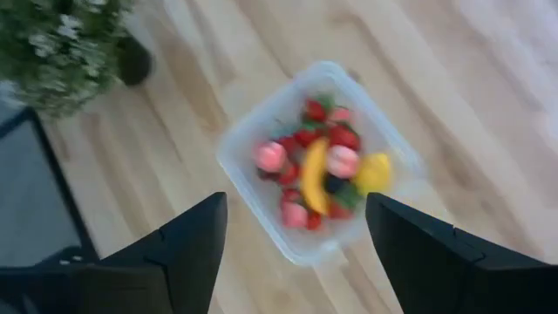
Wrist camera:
- Tell the distance of the fingers tips to the small yellow lemon at pixel column 375, row 173. (Unit: inches)
- 9.5 in
- How far is the curved yellow banana at pixel column 315, row 178 from my fingertips? (Unit: inches)
- 9.0 in
